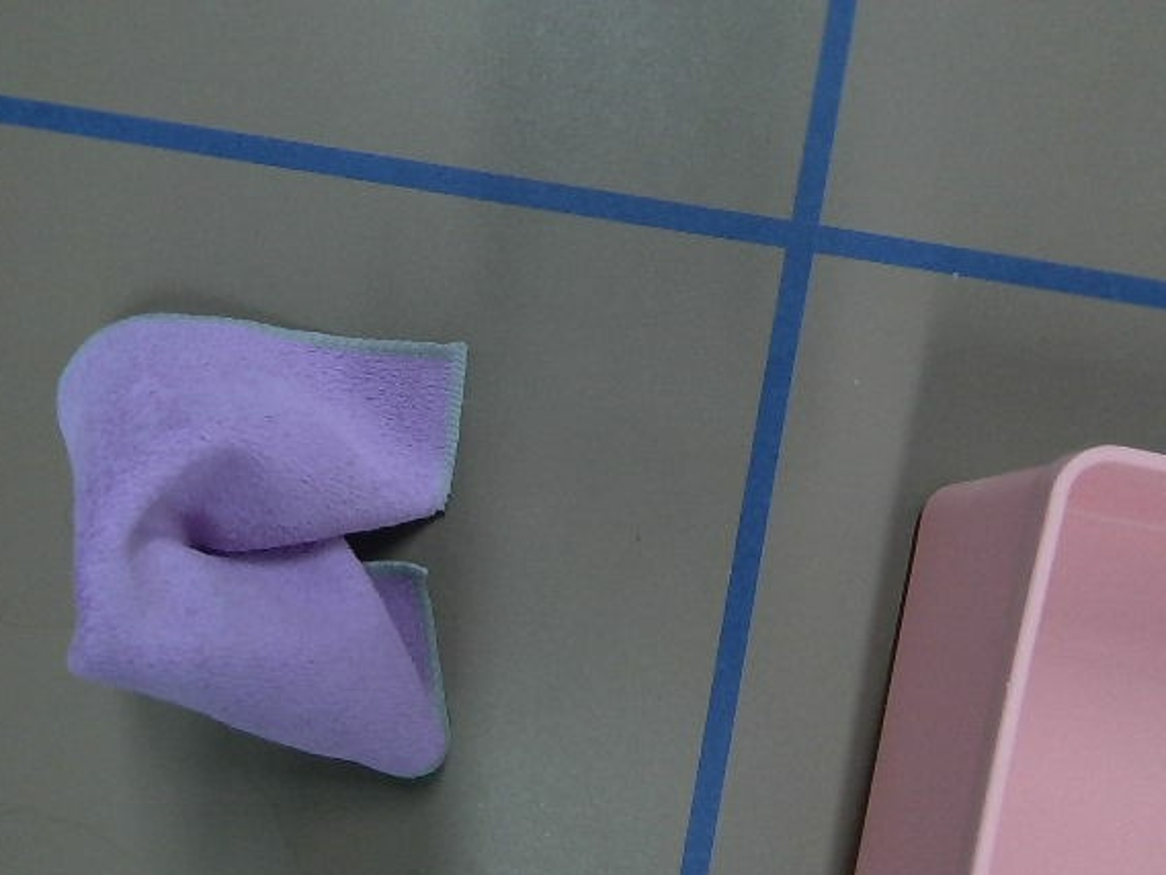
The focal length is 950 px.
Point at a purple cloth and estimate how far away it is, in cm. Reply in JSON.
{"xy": [234, 445], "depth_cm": 27.9}
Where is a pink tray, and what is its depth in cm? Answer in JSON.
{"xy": [1013, 845], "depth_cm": 34.5}
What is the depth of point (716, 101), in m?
0.349
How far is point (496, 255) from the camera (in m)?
0.350
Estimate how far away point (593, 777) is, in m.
0.350
